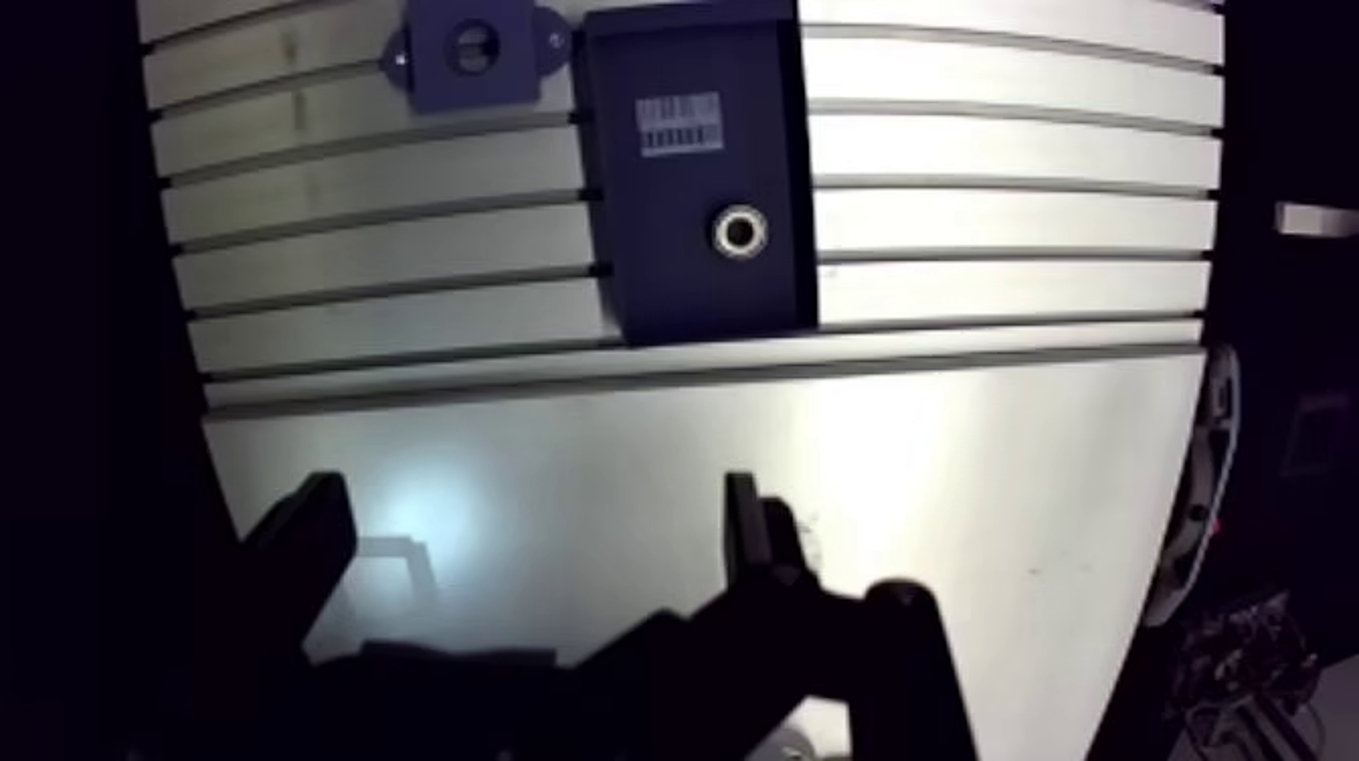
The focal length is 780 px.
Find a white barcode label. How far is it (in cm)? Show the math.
Pixel: (682, 118)
Edge pixels: (639, 128), (720, 121)
Size in pixels = sqrt((720 - 639)**2 + (128 - 121)**2) = 81 px
Real size ~ 5.0 cm
Depth = focal length * real size / size in pixels = 780 * 5.0 / 81 = 48.1 cm
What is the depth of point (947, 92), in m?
0.456
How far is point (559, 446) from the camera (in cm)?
53.2
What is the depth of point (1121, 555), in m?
0.598
